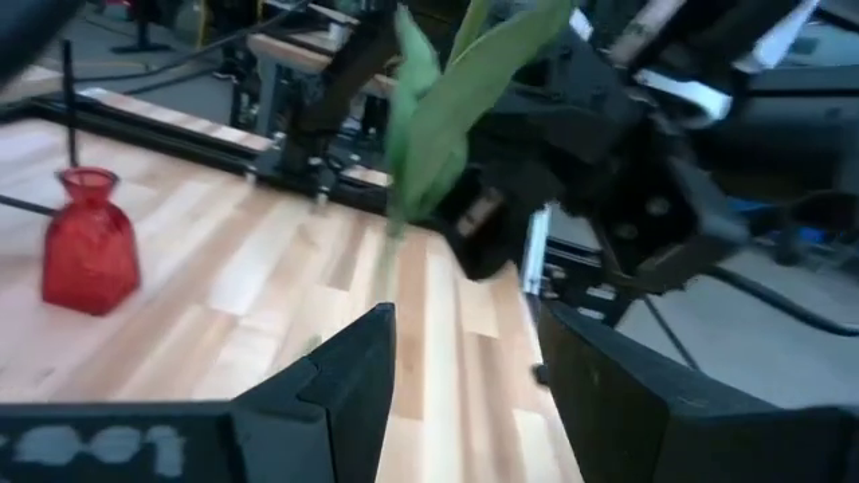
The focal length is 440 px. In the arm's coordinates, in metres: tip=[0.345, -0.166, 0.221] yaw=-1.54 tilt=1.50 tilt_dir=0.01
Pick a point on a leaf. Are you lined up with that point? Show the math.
Leaf: at (450, 93)
Going straight down, the gripper lands: below the picture
Offset right in the picture ≈ -0.022 m
Offset up in the picture ≈ 0.057 m
Picture right, in the arm's axes = (cos(yaw), sin(yaw)) = (cos(-1.54), sin(-1.54)) = (0.031, -1.000)
Picture up, in the arm's axes = (-sin(yaw), cos(yaw)) = (1.000, 0.031)
Move = offset right * picture right + offset up * picture up = -0.022 * (0.031, -1.000) + 0.057 * (1.000, 0.031) = (0.056, 0.024) m
Target = tip + move = (0.345, -0.166) + (0.056, 0.024) = (0.401, -0.142) m
Distance to move = sqrt(0.056^2 + 0.024^2) = 0.061 m
Lined up (within 0.02 m)? 0.061 >= 0.02, so no
